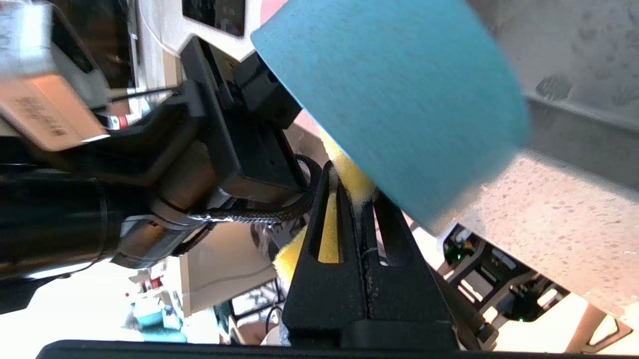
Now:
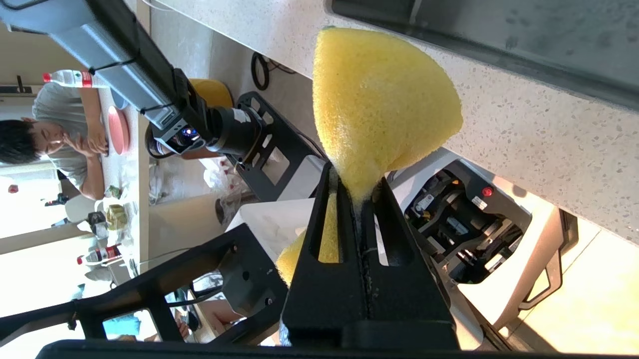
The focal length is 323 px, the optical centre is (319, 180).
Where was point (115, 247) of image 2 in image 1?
[158, 279]
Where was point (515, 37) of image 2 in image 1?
[563, 87]
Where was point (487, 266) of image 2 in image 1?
[540, 302]
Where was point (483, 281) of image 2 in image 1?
[537, 319]
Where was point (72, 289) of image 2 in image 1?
[124, 307]
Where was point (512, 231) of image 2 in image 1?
hidden
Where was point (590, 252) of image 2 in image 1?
out of view
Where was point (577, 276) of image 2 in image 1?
out of view
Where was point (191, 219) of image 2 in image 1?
[228, 243]
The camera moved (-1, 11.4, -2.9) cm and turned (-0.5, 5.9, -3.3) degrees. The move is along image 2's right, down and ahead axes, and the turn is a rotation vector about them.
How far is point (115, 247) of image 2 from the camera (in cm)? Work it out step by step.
In image 1: (158, 279)
Lens distortion: small
With the camera's turn undone = (158, 279) rotated by (0.5, -5.9, 3.3) degrees = (109, 271)
Parallax in y = 271 − 247 = 24 px
Pixels from centre = 271 − 180 = 91 px
Depth = (focal length × move down − pixels from centre × move ahead) / parallax = (323 × 11.4 − 91 × (-2.9)) / 24 = (3682.2 − (-263.9)) / 24 = 3946.1 / 24 = 164.4 cm
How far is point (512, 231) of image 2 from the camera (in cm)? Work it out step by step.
In image 1: hidden, so can't triangulate
Depth ≈ 105.5 cm
